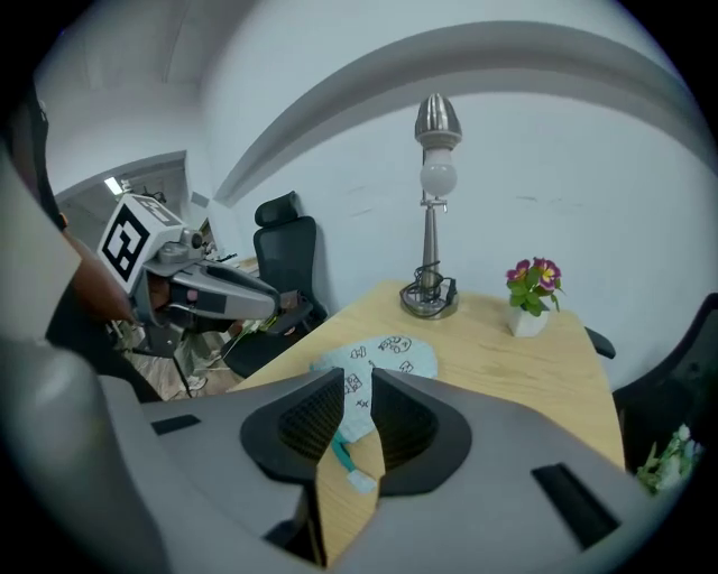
**Now determine: point 451,315 or point 259,344, which is farther from the camera?
A. point 259,344 B. point 451,315**
A.

**Report the depth value at point 424,257.
A. 76.0 cm B. 151.1 cm C. 38.3 cm**
C.

**is point 386,274 behind point 273,181 depth-wise
A. Yes B. No**
B.

**Which of these is closer to the viewer: point 413,370 or point 258,241?
A. point 413,370 B. point 258,241**
A.

